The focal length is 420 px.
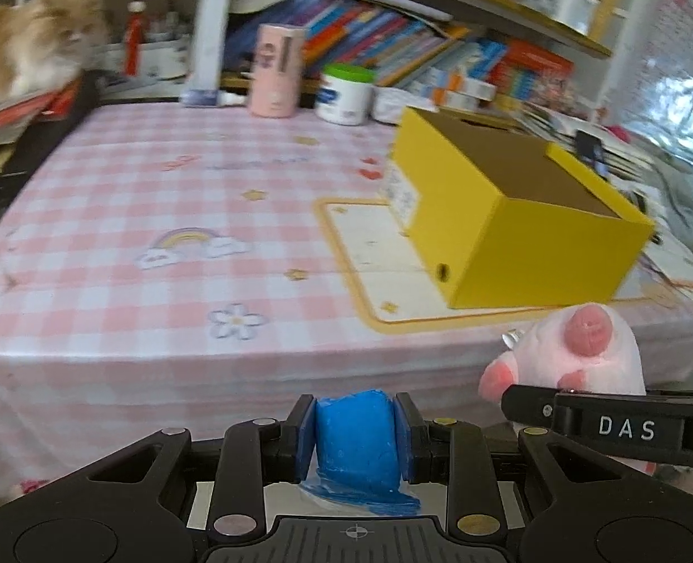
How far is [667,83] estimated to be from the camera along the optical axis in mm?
1201

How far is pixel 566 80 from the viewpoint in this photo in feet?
3.013

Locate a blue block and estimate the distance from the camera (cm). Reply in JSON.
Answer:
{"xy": [354, 439], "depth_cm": 11.8}

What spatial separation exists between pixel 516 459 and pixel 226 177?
1.546ft

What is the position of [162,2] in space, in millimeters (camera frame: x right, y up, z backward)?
(-430, 655, -742)

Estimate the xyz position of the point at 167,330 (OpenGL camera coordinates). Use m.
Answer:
(-0.132, -0.035, -0.287)

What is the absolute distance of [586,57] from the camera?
35.22 inches

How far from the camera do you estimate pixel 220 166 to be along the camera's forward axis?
19.81 inches

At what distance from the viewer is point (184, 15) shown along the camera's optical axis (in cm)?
77.0

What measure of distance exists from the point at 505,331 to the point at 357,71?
55.9 cm

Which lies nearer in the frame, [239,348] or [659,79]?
[239,348]

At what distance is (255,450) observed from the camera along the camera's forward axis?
84 millimetres

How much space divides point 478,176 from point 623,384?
218 mm

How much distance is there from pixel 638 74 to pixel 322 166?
1.445 m

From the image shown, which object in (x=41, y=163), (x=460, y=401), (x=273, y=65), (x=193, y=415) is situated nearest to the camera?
(x=193, y=415)

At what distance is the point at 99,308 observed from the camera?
0.287 metres

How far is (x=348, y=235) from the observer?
1.415 feet
